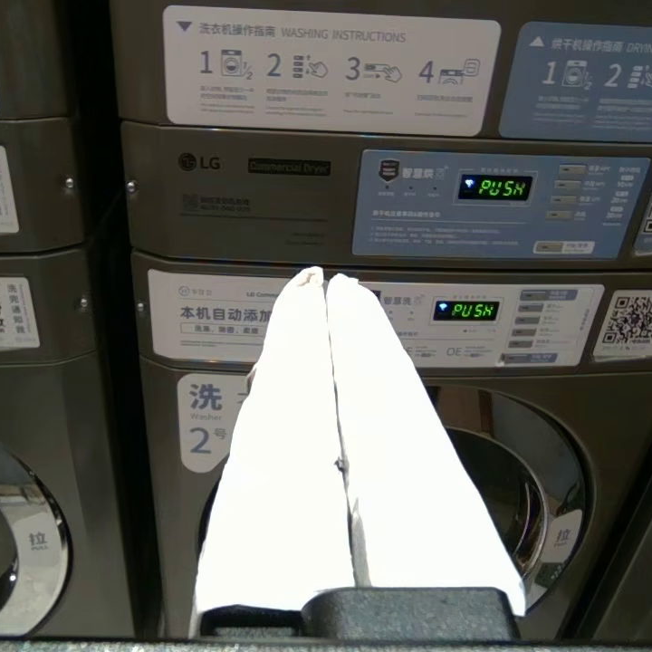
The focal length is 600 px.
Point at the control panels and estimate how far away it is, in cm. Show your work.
Location: (496, 204)
Endpoints: (357, 202), (634, 210)
Size in the image = sqrt((634 - 357)^2 + (210 - 202)^2) = 277 px
Actual size: about 28.0 cm
Depth = focal length * actual size / size in the image = 600 * 28.0 / 277 = 60.6 cm
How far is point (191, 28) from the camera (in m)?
0.496
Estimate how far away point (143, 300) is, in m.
0.642
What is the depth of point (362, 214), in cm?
57.5
